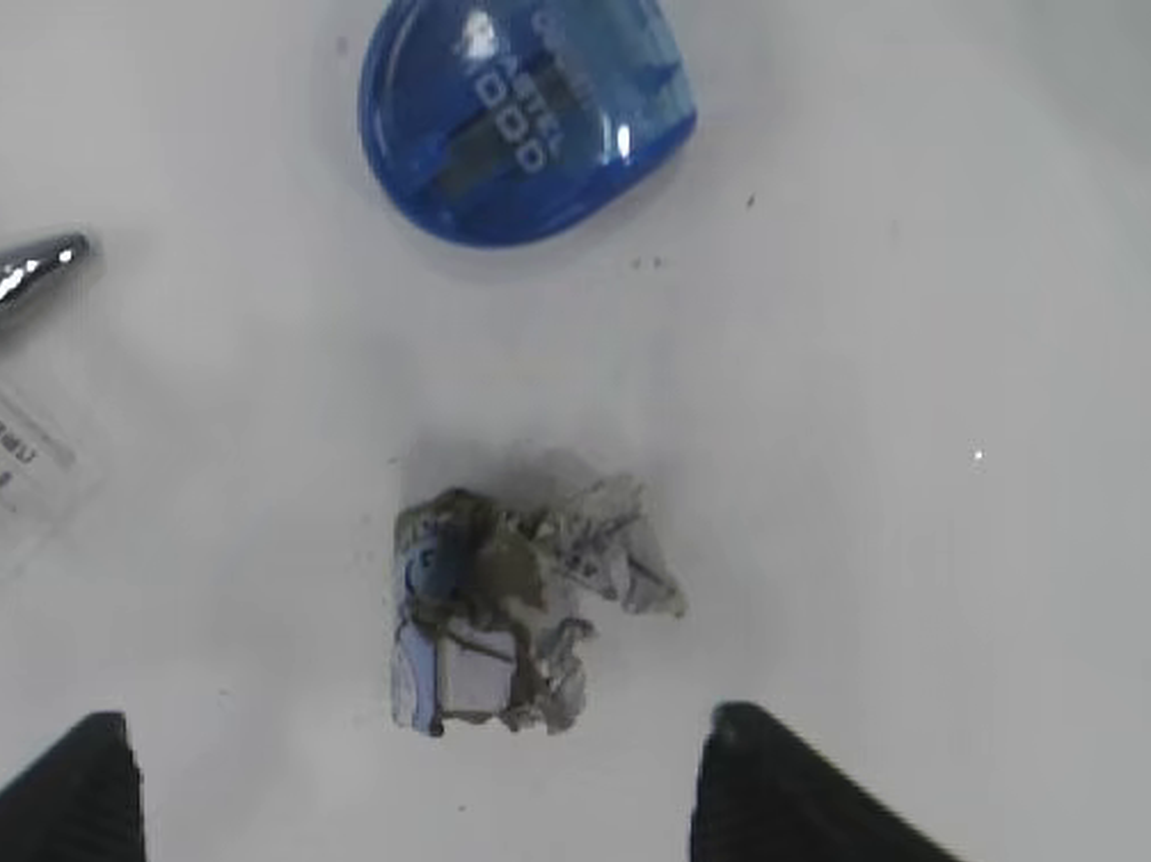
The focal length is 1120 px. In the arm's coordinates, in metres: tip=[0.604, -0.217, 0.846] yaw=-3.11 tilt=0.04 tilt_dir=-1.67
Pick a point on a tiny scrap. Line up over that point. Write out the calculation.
Tiny scrap: pixel (493, 577)
Going straight down, the gripper lands at: (406, 603)
Offset right in the image ~ 0.012 m
Offset up in the image ~ 0.002 m
Image right, in the arm's axes = (cos(yaw), sin(yaw)) = (cos(-3.11), sin(-3.11)) = (-1.000, -0.032)
Image up, in the arm's axes = (-sin(yaw), cos(yaw)) = (0.032, -1.000)
Move = offset right * image right + offset up * image up = 0.012 * (-1.000, -0.032) + 0.002 * (0.032, -1.000) = (-0.012, -0.002) m
New position = tip + move = (0.604, -0.217) + (-0.012, -0.002) = (0.592, -0.219) m
Length of the move = sqrt((-0.012)**2 + (-0.002)**2) = 0.012 m
Lined up already (within 0.02 m)? 0.012 < 0.02, so yes
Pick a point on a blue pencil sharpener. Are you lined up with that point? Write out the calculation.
Blue pencil sharpener: pixel (513, 113)
Going straight down, the gripper lands at: (406, 603)
Offset right in the image ~ 0.013 m
Offset up in the image ~ 0.062 m
Image right, in the arm's axes = (cos(yaw), sin(yaw)) = (cos(-3.11), sin(-3.11)) = (-1.000, -0.032)
Image up, in the arm's axes = (-sin(yaw), cos(yaw)) = (0.032, -1.000)
Move = offset right * image right + offset up * image up = 0.013 * (-1.000, -0.032) + 0.062 * (0.032, -1.000) = (-0.011, -0.062) m
New position = tip + move = (0.604, -0.217) + (-0.011, -0.062) = (0.593, -0.279) m
Length of the move = sqrt((-0.011)**2 + (-0.062)**2) = 0.063 m
Lined up (within 0.02 m)? 0.063 >= 0.02, so no
